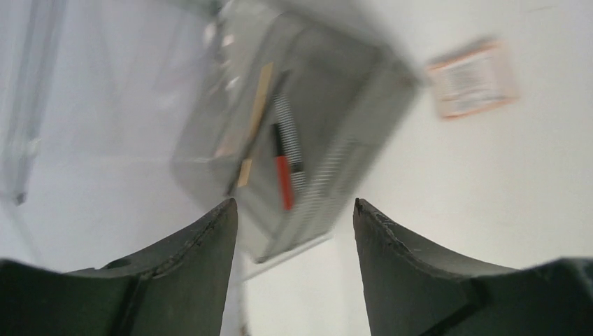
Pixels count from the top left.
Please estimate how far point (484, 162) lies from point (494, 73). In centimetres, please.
9.8 cm
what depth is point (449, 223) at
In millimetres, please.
361 mm
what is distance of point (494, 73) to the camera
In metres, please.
0.324 m
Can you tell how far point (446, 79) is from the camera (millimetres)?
349 mm
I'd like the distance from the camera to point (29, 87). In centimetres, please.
36.2 cm
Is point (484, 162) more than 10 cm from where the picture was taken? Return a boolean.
true
